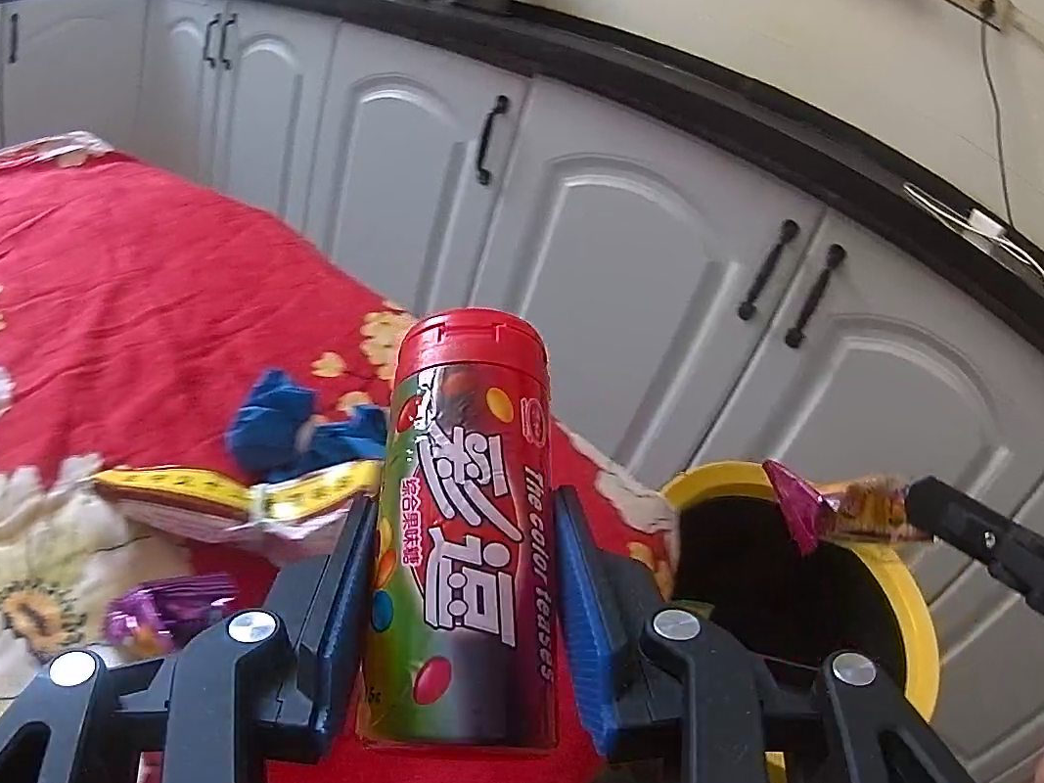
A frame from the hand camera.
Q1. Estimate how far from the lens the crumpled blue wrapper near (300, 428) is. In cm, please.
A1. 26.3 centimeters.

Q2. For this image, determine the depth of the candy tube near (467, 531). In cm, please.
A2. 9.9 centimeters.

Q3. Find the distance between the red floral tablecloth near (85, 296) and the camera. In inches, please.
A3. 13.0 inches.

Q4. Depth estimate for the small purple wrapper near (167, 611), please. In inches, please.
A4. 6.9 inches.

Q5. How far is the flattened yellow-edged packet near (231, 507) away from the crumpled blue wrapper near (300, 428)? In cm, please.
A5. 6.1 centimeters.

